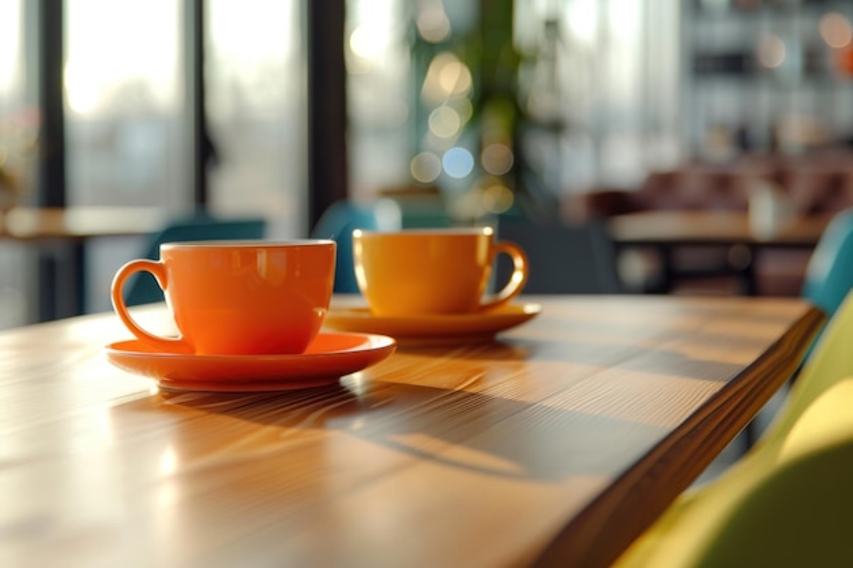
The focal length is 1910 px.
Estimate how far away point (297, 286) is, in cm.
100.7
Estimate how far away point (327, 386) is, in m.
1.010
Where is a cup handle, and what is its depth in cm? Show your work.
Location: (127, 315)
Endpoints: (126, 264), (164, 350)
Apparent size = √((164 - 126)² + (350 - 264)²) = 94 px
True size ≈ 5.0 cm
Distance = focal length × true size / apparent size = 1910 × 5.0 / 94 = 101.6 cm
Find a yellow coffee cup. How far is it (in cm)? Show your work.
Location: (433, 270)
Endpoints: (356, 270), (526, 271)
Apparent size = √((526 - 356)² + (271 - 270)²) = 170 px
True size ≈ 10.7 cm
Distance = focal length × true size / apparent size = 1910 × 10.7 / 170 = 120.2 cm
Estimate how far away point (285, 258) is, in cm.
100.0
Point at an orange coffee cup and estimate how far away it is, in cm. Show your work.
Location: (236, 294)
Endpoints: (113, 303), (331, 289)
Apparent size = √((331 - 113)² + (303 - 289)²) = 218 px
True size ≈ 11.5 cm
Distance = focal length × true size / apparent size = 1910 × 11.5 / 218 = 100.8 cm
